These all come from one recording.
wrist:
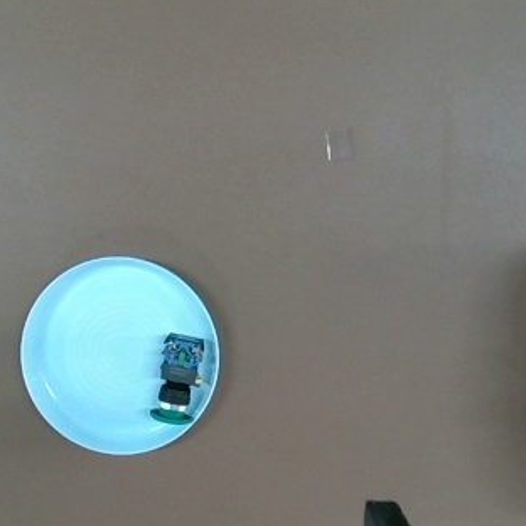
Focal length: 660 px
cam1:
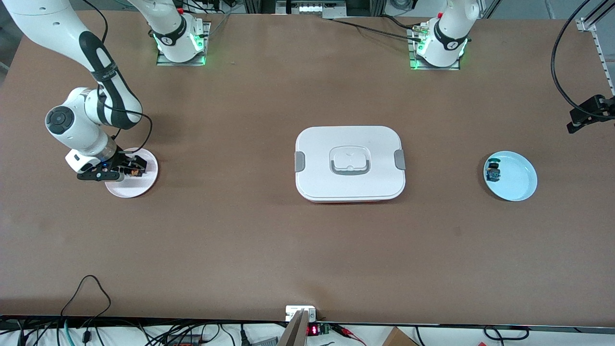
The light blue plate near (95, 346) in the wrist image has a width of 18.4 cm.
